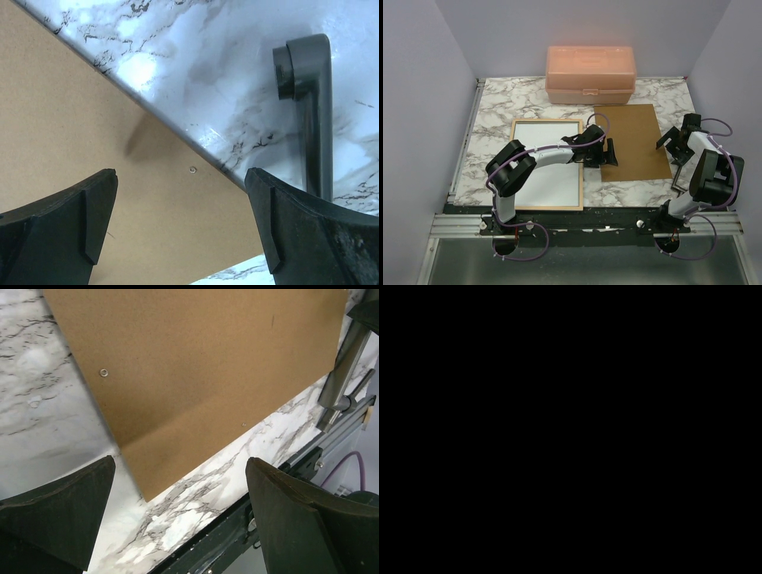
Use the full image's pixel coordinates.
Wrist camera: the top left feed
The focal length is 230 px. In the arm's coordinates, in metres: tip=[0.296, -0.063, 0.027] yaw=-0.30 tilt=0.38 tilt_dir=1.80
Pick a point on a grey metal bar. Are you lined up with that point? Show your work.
Grey metal bar: pixel (308, 119)
Where the gripper would land: (185, 163)
Error right in the picture ~ 0.065 m
Error up in the picture ~ 0.046 m
Picture right, in the arm's axes = (cos(yaw), sin(yaw)) = (cos(-0.30), sin(-0.30)) = (0.955, -0.296)
Picture up, in the arm's axes = (-sin(yaw), cos(yaw)) = (0.296, 0.955)
Move = error right * picture right + error up * picture up = 0.065 * (0.955, -0.296) + 0.046 * (0.296, 0.955) = (0.076, 0.025) m
Target = tip + move = (0.296, -0.063) + (0.076, 0.025) = (0.372, -0.038) m
Length of the move = sqrt(0.076**2 + 0.025**2) = 0.080 m
Lined up (within 0.02 m)? 0.080 >= 0.02, so no
